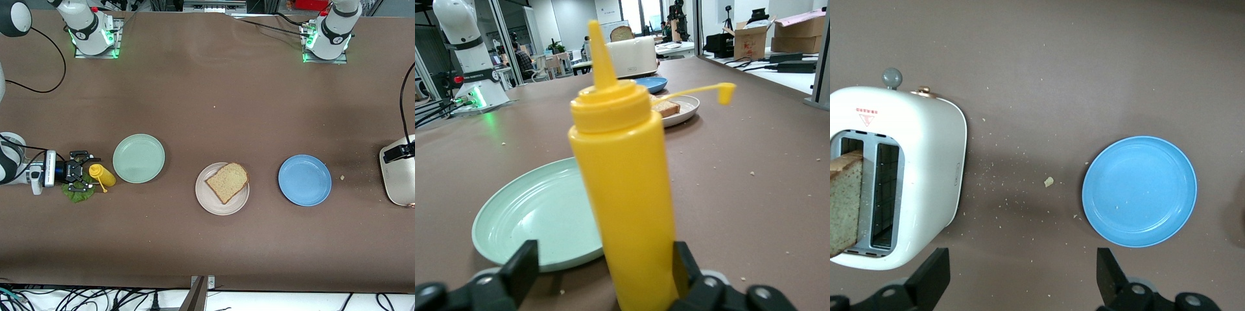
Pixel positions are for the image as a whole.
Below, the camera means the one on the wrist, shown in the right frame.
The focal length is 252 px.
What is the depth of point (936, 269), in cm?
13.2
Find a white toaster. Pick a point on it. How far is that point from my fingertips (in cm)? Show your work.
Where the fingertips would meet: pixel (1024, 253), depth: about 16.4 cm
White toaster: pixel (928, 163), depth: about 29.7 cm
Forward = object depth - fingertip depth = 29.7 - 16.4 = 13.3 cm
Right of the fingertips: about -12.2 cm
Down from the fingertips: about -5.7 cm
Distance = sqrt(forward^2 + right^2 + down^2) = sqrt(13.3^2 + (-12.2)^2 + (-5.7)^2) = 18.9 cm
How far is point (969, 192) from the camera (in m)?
0.457
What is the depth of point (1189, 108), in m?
0.437
